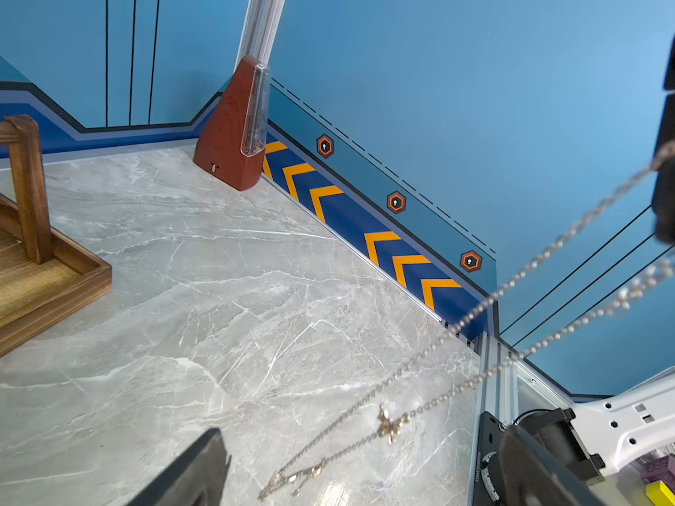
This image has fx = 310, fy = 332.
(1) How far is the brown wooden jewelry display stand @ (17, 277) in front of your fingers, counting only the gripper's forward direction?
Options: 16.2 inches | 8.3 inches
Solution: 8.3 inches
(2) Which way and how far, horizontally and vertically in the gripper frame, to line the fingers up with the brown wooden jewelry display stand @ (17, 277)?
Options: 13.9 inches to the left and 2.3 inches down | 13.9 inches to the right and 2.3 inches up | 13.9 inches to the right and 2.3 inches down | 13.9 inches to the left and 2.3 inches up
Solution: 13.9 inches to the left and 2.3 inches down
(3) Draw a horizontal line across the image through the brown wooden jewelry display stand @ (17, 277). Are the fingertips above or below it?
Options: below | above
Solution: below
